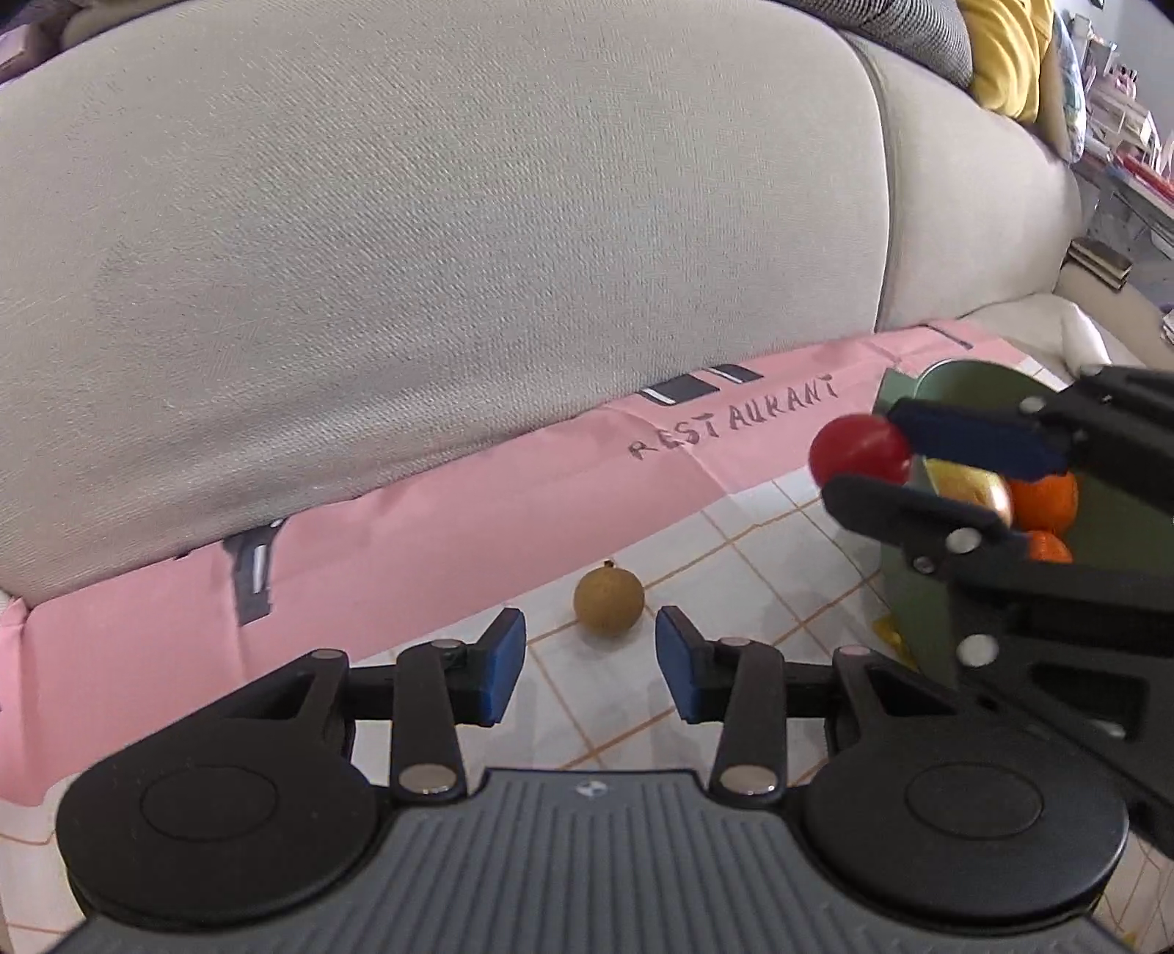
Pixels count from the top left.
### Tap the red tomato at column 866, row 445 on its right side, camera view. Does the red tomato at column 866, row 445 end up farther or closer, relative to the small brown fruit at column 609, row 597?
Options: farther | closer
closer

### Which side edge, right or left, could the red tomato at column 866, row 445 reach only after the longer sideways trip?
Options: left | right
left

